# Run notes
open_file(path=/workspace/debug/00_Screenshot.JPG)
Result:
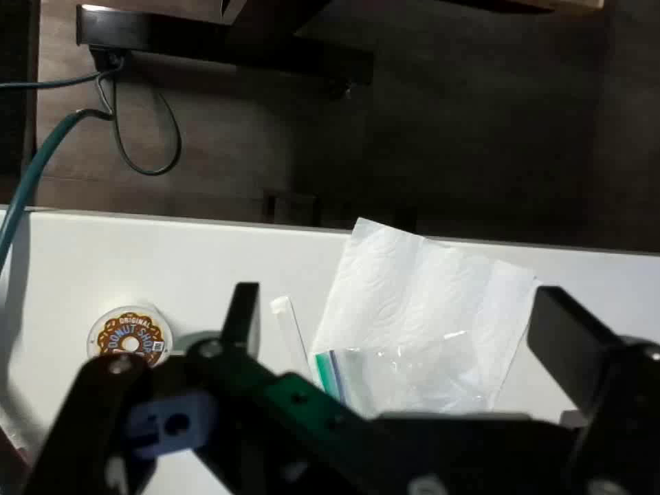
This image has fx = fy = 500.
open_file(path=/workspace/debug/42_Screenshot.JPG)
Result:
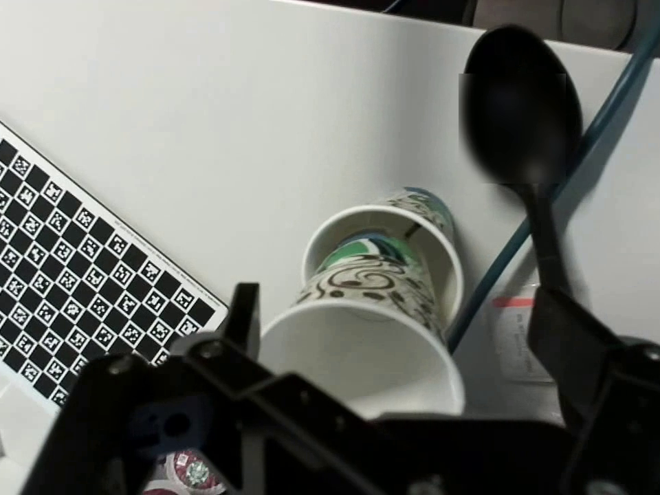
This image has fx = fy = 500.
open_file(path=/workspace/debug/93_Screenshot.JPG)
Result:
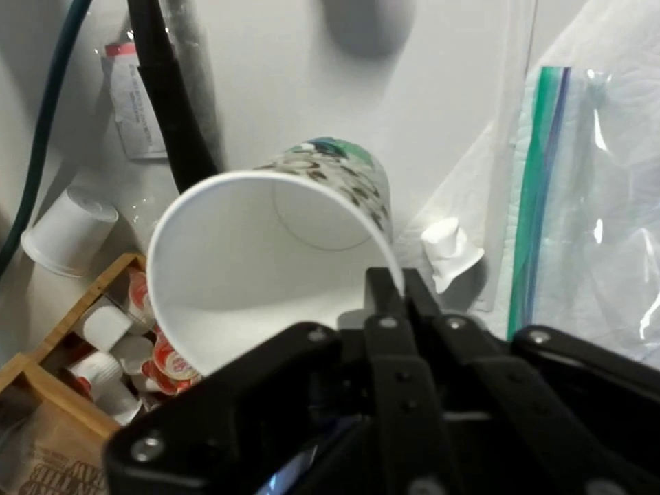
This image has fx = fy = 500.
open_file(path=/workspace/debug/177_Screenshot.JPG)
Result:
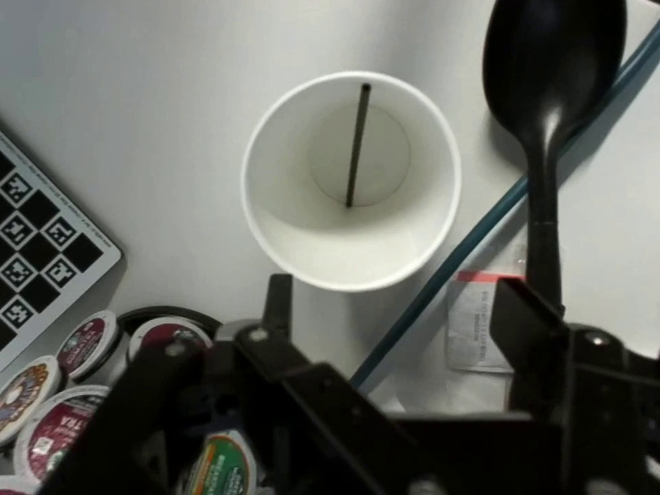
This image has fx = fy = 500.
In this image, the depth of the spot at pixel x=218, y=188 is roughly 0.324 m.
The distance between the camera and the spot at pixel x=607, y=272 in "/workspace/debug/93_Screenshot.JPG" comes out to 0.322 m.
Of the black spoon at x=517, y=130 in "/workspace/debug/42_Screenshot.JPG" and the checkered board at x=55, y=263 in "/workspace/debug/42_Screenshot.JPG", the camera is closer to the black spoon.
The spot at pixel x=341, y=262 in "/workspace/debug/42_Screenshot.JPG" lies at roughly 0.245 m from the camera.
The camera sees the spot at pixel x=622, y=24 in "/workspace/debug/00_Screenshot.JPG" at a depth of 1.516 m.
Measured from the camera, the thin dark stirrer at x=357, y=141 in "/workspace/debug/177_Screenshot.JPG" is 0.235 m away.
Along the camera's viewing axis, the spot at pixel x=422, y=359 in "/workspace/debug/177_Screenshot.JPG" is 0.346 m out.
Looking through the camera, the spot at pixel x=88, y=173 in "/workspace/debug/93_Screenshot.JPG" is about 0.337 m away.
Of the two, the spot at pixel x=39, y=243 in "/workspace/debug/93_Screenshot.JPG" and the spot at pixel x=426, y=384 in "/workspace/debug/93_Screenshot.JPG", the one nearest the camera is the spot at pixel x=426, y=384 in "/workspace/debug/93_Screenshot.JPG".
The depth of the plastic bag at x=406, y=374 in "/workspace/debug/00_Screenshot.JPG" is 0.419 m.
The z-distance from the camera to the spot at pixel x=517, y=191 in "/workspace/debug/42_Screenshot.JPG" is 0.325 m.
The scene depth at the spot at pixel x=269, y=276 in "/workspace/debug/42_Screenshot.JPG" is 0.431 m.
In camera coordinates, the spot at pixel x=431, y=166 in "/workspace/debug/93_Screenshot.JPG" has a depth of 0.318 m.
